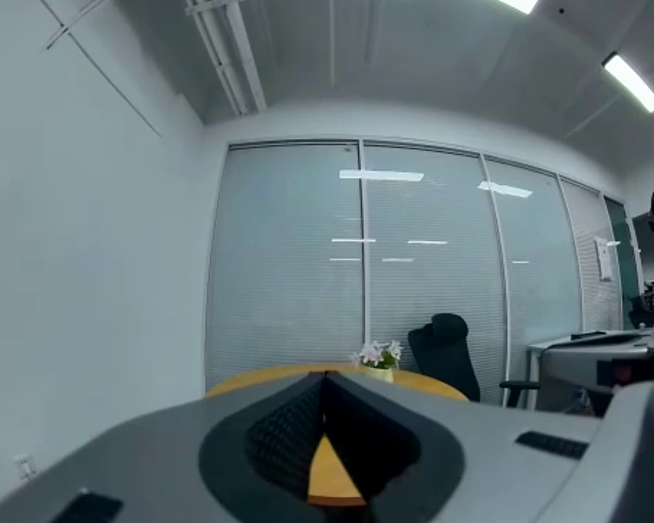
**Who's closer to the camera, the point at (440, 362) or the point at (344, 158)?**
point at (440, 362)

**Who's closer to the camera, the point at (449, 131) or the point at (429, 362)?**
point at (429, 362)

**Who's closer to the camera, the point at (387, 345) or the point at (522, 236)?**
point at (387, 345)

**the point at (487, 171) further than 2.6m from cam
Yes or no?**
no

**I need the actual distance from the point at (522, 236) to the point at (429, 362), not the on-screen one. Answer in m. A rough figure will do. Number only.**
1.4

**How far off is the point at (440, 362) from the point at (387, 345), in m? A rough figure will do. Number only.**
0.4

